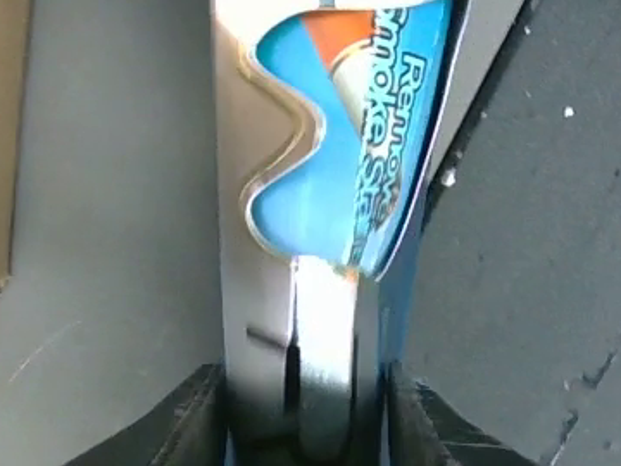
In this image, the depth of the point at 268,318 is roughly 120 mm.
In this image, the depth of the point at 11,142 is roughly 164 mm.
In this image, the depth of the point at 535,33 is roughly 169 mm.
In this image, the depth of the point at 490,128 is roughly 171 mm.
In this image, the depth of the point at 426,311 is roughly 174 mm.
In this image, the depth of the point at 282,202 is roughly 112 mm.
